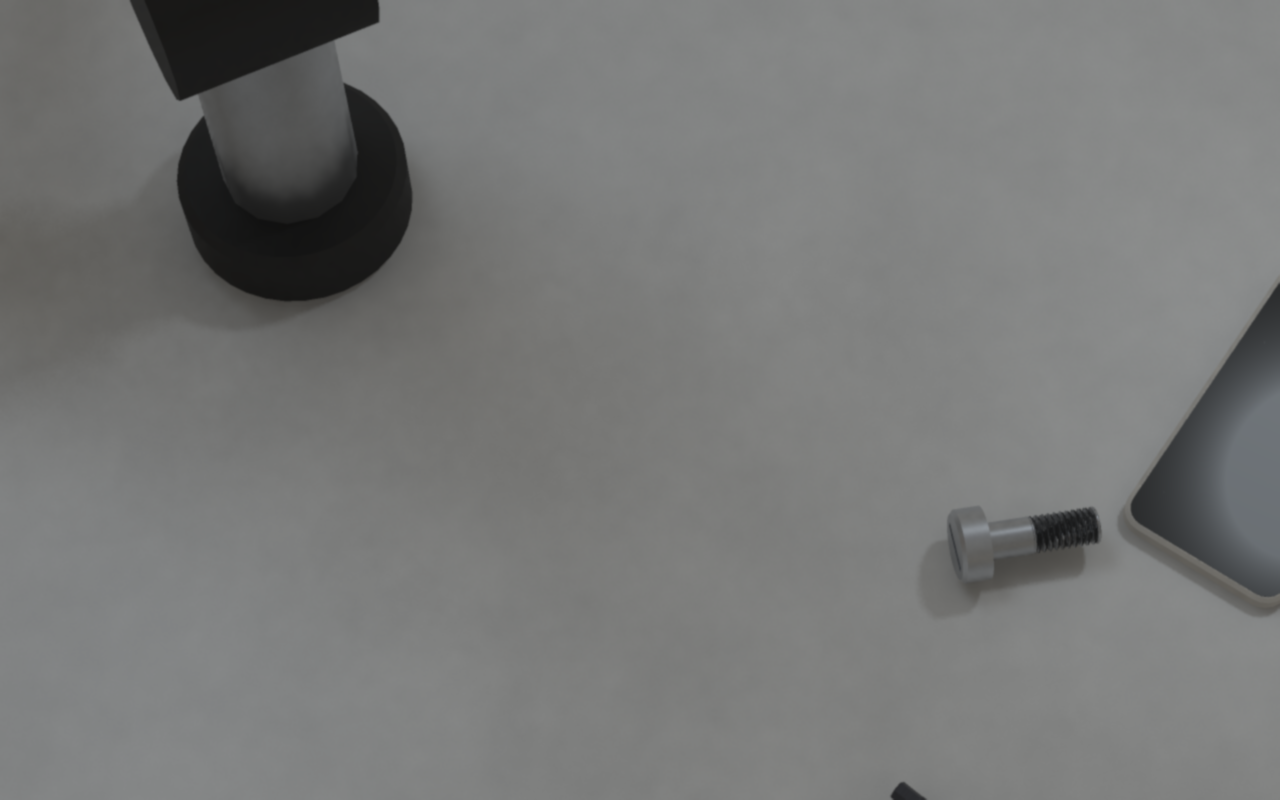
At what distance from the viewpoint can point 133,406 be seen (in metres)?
1.052

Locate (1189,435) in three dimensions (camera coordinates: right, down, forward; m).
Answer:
(0.229, 0.015, 1.031)

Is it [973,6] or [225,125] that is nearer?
[225,125]

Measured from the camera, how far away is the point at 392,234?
1069 mm

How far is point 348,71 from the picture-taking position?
1.129m

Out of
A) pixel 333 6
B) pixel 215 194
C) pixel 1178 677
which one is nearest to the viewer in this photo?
pixel 333 6

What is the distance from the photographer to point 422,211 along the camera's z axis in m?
1.094

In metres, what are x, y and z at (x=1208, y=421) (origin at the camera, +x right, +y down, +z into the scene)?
(0.238, 0.009, 1.034)

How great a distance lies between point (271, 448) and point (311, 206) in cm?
10.4

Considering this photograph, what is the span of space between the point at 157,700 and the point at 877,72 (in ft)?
1.399

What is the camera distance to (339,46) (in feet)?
3.724

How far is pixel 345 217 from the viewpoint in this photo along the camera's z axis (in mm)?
1053

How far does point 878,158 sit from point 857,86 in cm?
3.9

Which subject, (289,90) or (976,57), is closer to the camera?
(289,90)

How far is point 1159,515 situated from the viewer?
1015mm

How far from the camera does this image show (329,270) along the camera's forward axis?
105.3cm

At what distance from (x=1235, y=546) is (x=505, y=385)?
1.020 ft
